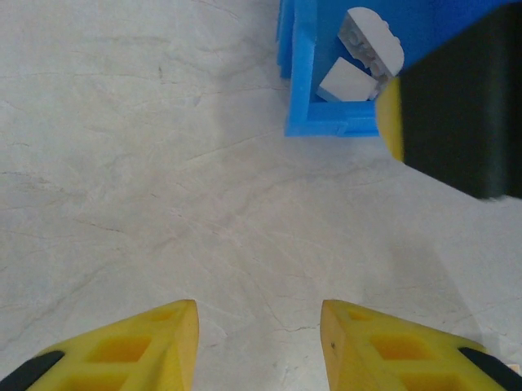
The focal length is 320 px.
Query: Is the blue tray at 422,24 closer to the image's left edge than to its right edge?
Result: no
Query: Should a rope on the blue tray at 422,24 be pulled rightwards to centre it in the frame?
Result: no
